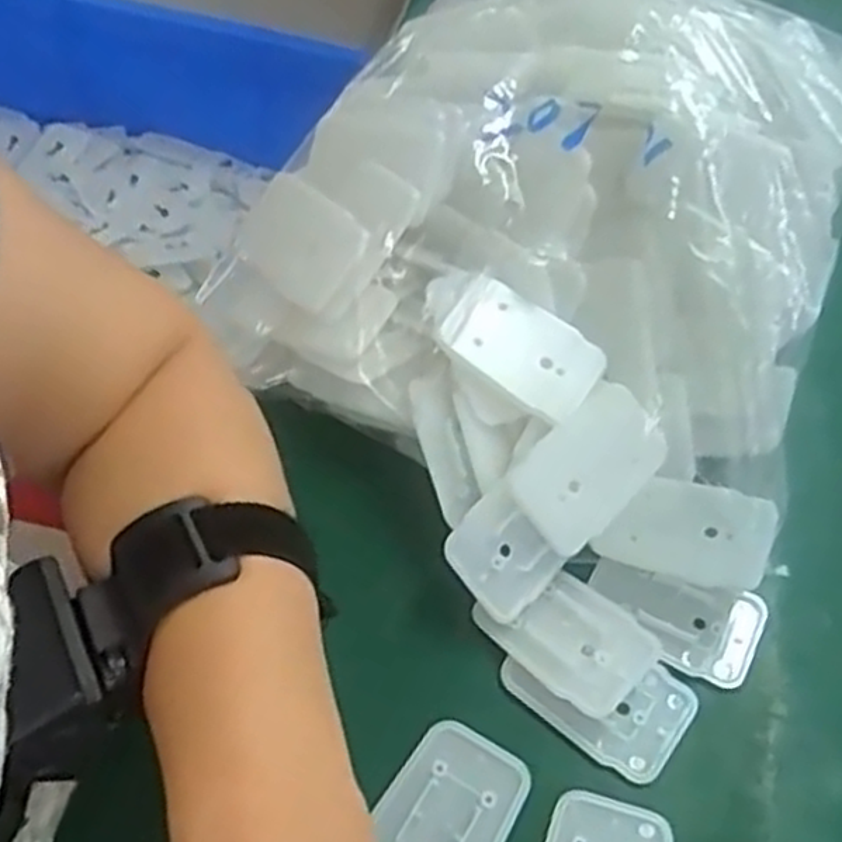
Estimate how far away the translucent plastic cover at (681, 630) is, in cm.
37.9
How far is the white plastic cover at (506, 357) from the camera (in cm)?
39.5
